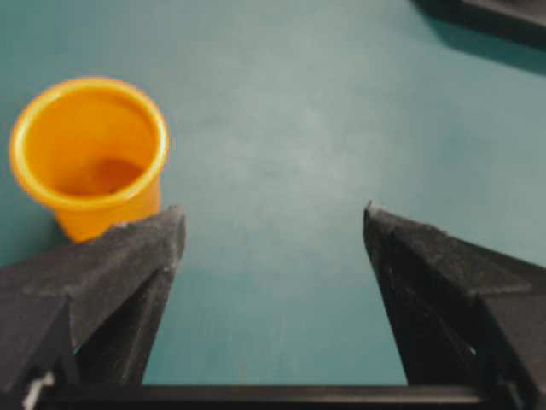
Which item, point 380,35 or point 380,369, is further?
point 380,35

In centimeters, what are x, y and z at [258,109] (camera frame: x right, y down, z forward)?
(-0.2, -5.3, 31.3)

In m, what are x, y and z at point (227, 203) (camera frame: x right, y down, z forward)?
(-0.019, 0.001, 0.285)

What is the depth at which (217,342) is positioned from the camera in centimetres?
25.3

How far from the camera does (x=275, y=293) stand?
0.873 ft

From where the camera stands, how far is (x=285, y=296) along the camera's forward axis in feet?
0.871

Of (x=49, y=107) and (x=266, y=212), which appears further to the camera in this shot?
(x=266, y=212)

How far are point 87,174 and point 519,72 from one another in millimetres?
273

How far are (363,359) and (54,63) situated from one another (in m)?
0.235

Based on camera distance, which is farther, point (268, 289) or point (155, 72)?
point (155, 72)

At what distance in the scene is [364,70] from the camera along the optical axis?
334mm

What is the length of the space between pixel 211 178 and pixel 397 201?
0.335ft

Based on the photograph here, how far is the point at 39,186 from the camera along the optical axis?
21.4 cm

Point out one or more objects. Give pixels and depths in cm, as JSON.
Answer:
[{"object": "cup", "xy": [89, 145], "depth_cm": 26.2}]

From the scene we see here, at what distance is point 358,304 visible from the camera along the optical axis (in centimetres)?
26.8

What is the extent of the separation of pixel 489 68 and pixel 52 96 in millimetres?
264

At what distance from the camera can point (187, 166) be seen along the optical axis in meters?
0.292

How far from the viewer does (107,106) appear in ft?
0.804
